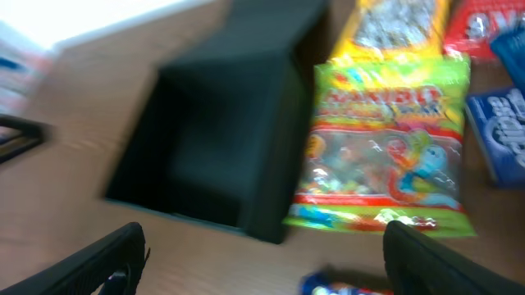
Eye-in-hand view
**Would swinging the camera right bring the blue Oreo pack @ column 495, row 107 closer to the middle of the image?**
yes

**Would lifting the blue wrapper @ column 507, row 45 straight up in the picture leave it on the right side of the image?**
yes

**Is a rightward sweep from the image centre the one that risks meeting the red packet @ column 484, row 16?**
yes

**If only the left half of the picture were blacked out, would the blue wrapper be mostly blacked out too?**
no

